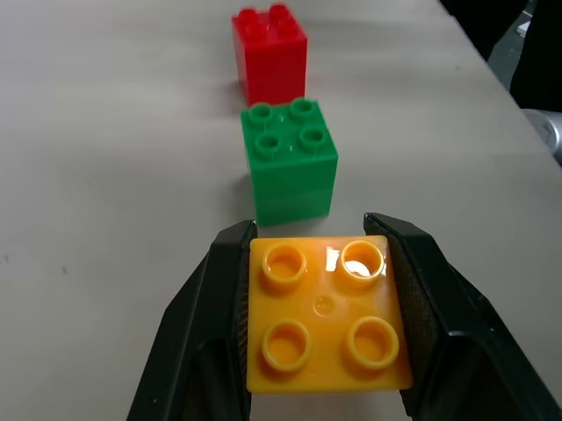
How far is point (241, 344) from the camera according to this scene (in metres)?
0.064

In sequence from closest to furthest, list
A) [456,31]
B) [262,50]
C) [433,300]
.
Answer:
[433,300], [262,50], [456,31]

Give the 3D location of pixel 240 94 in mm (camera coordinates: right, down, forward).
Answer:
(-21, -62, 183)

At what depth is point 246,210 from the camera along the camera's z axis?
14.2cm

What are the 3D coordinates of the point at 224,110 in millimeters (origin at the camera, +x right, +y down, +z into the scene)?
(-28, -51, 176)

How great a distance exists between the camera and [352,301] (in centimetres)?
7.6

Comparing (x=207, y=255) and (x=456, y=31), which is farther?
(x=456, y=31)

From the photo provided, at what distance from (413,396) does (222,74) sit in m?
0.179

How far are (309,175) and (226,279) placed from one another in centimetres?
6.0

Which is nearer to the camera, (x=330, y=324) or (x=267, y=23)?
(x=330, y=324)

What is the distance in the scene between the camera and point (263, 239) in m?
0.083

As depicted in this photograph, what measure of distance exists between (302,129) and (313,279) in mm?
60

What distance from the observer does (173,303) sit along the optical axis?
0.070m

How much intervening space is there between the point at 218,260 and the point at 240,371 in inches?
0.95

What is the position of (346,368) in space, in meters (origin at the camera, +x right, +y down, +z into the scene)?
(0.013, 0.031, 0.068)

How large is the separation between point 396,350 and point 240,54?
150mm

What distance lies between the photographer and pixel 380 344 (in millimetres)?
71

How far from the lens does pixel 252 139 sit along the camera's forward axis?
121 mm

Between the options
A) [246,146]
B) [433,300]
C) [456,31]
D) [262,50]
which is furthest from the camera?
[456,31]

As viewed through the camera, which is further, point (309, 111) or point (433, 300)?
point (309, 111)

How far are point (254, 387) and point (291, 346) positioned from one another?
0.011 meters

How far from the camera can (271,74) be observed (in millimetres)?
164

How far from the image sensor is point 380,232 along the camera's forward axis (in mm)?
93
